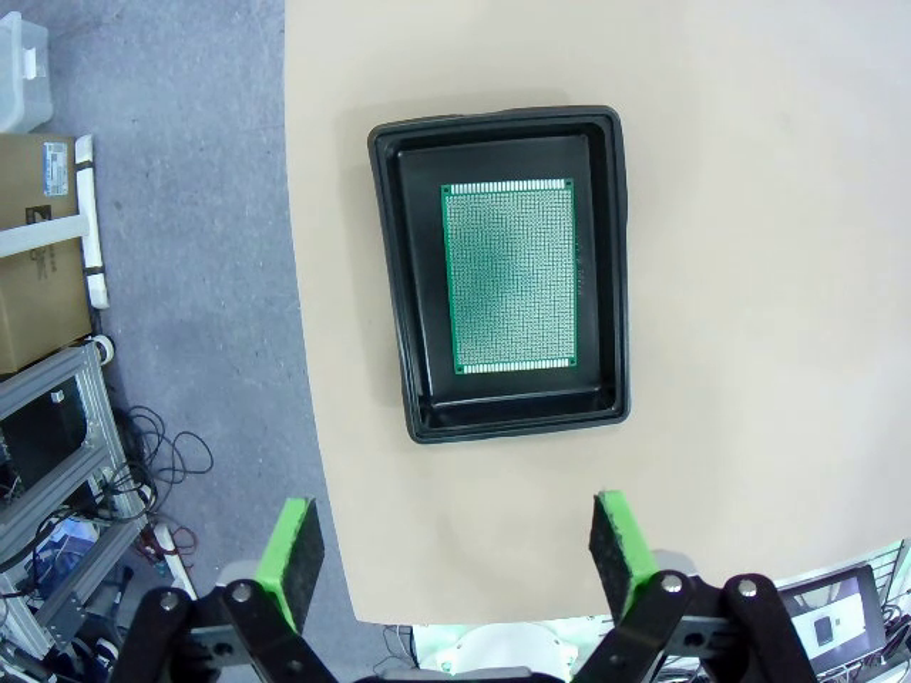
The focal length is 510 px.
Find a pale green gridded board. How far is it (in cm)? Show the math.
Position in the image: (510, 228)
Edge pixels: (506, 181), (518, 370)
Size in pixels = √((518 - 506)² + (370 - 181)²) = 189 px
Real size ≈ 11.9 cm
Distance from the camera = focal length × real size / size in pixels = 510 × 11.9 / 189 = 32.1 cm
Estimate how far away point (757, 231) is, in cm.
29.9
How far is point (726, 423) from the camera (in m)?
0.344
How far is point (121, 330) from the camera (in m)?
1.252
